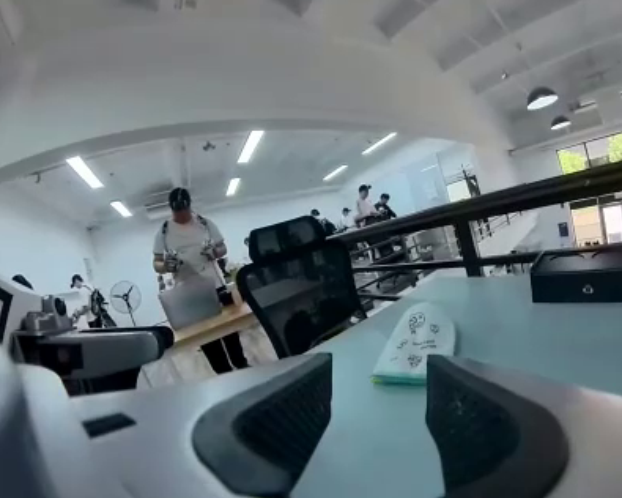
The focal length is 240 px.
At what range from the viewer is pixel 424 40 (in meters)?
2.831

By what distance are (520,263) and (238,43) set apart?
3049mm

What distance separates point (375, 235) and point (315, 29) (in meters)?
3.075

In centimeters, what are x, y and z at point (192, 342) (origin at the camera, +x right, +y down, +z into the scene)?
(-63.7, 48.6, 122.4)

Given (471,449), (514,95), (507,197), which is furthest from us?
(514,95)

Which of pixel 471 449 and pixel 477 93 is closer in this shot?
pixel 471 449

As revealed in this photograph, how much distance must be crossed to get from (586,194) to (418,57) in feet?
15.026

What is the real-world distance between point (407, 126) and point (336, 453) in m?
3.630

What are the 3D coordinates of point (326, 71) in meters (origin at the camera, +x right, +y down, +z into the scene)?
(0.086, -2.121, 2.475)

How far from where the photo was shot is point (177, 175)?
5.090 m

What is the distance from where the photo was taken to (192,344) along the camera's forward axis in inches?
48.14

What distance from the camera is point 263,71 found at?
213.8cm

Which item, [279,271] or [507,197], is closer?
[507,197]

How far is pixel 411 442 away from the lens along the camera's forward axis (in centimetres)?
23.8

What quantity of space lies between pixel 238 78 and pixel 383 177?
4.305 metres

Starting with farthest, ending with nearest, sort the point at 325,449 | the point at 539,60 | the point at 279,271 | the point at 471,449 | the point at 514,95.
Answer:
1. the point at 514,95
2. the point at 539,60
3. the point at 279,271
4. the point at 325,449
5. the point at 471,449

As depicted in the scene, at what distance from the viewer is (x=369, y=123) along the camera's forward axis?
2.661 meters

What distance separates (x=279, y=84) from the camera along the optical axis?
2189 mm

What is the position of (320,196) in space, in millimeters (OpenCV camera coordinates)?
(200, -1253, 5642)

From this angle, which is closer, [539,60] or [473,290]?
[473,290]

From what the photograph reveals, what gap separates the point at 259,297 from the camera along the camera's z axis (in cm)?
105.8

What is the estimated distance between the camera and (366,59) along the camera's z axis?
2.803 m

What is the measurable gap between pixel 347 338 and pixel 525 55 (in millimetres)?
5750
